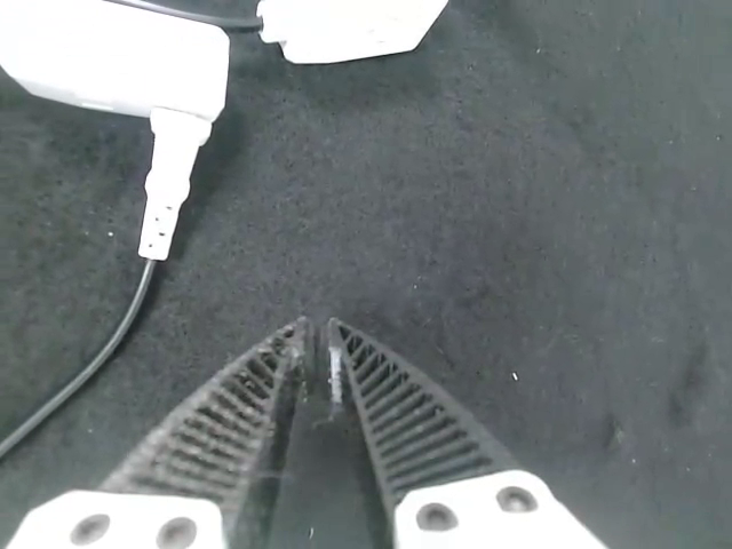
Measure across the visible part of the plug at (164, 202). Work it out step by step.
Physical size: about 3.8 cm
Endpoints: (153, 258), (182, 114)
Apparent size = sqrt((182 - 153)^2 + (258 - 114)^2) = 147 px
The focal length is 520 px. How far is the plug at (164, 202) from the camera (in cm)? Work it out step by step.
Distance = focal length * physical size / apparent size = 520 * 3.8 / 147 = 13.4 cm
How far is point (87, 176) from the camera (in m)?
0.138
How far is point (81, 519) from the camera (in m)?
0.074
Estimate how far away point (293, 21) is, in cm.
14.3
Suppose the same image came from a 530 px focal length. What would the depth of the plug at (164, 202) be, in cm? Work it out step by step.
Distance = focal length * physical size / apparent size = 530 * 3.8 / 147 = 13.7 cm
